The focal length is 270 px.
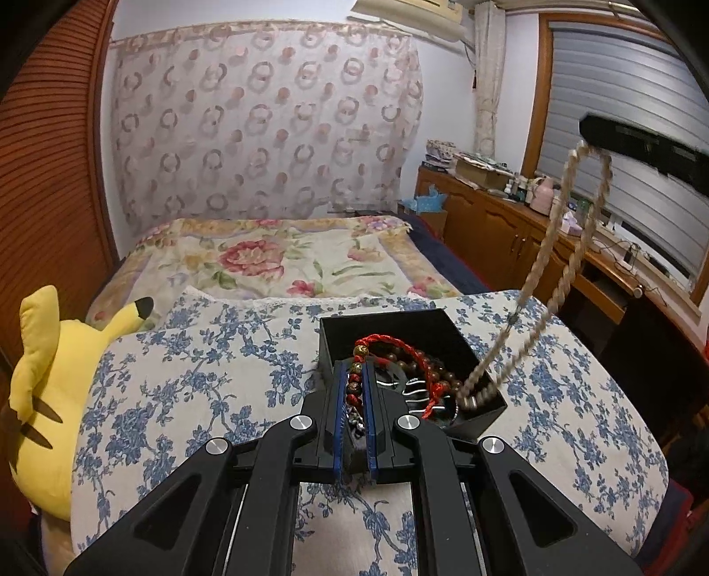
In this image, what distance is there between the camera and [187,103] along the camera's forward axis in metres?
1.18

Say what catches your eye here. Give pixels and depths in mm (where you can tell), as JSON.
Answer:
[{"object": "floral bedspread", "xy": [284, 261], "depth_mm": 982}, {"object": "beige bead necklace", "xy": [556, 261]}, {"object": "yellow plush toy", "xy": [49, 390]}, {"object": "wooden cabinet", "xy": [510, 221], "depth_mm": 1336}, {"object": "red cord bracelet", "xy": [399, 343]}, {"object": "blue-flowered pillow", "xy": [213, 367], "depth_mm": 246}]

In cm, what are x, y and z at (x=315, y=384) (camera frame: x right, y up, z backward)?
(-3.7, -7.9, -25.0)

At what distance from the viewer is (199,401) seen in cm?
21.2

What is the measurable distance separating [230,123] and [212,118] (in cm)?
14.2

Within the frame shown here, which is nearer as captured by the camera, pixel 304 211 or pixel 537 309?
pixel 537 309

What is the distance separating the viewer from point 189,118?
1.25 meters

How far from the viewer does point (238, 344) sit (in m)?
0.28

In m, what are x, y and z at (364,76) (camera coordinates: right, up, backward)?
(0.073, 1.611, -1.456)

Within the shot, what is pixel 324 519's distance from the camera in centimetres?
14.9

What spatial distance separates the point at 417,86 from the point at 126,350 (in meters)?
2.31

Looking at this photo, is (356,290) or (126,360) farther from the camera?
(356,290)

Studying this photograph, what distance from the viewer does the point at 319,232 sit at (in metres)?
1.22

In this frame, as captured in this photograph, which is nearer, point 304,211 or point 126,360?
point 126,360

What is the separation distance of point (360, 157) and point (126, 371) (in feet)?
6.62

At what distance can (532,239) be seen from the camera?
1212 millimetres

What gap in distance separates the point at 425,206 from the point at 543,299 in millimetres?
1021

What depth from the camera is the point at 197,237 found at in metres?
1.03
